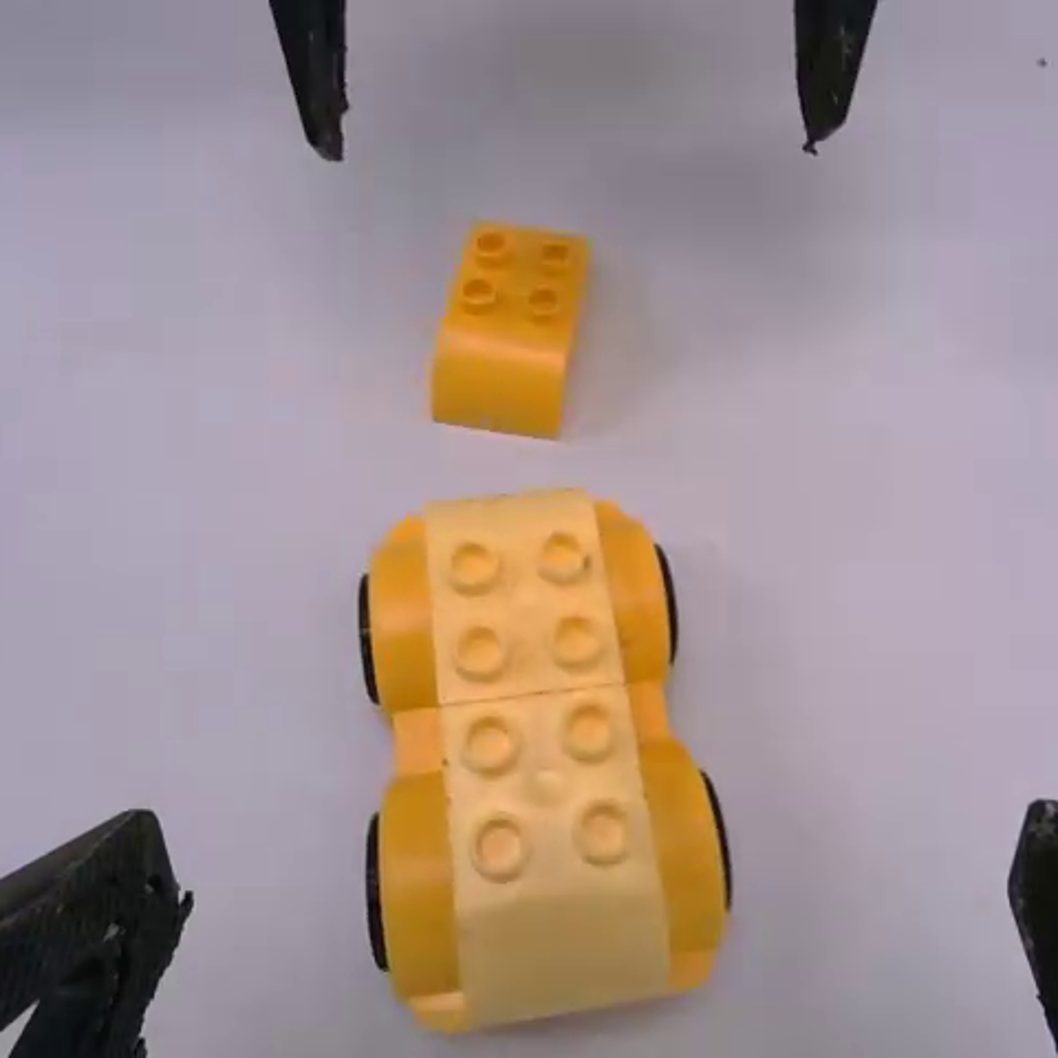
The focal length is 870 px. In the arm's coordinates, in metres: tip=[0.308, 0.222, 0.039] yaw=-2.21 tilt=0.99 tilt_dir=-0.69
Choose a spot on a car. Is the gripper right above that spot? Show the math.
Car: at (543, 759)
Spot straight below the gripper: (573, 913)
Offset right in the image ≈ -0.005 m
Offset up in the image ≈ 0.022 m
Image right, in the arm's axes = (cos(yaw), sin(yaw)) = (cos(-2.21), sin(-2.21)) = (-0.597, -0.803)
Image up, in the arm's axes = (-sin(yaw), cos(yaw)) = (0.803, -0.597)
Move = offset right × image right + offset up × image up = -0.005 × (-0.597, -0.803) + 0.022 × (0.803, -0.597) = (0.021, -0.009) m
New position = tip + move = (0.308, 0.222) + (0.021, -0.009) = (0.329, 0.213) m
Distance to move = √(0.021² + (-0.009)²) = 0.023 m
Lined up (within 0.02 m)? 0.023 ≥ 0.02, so no
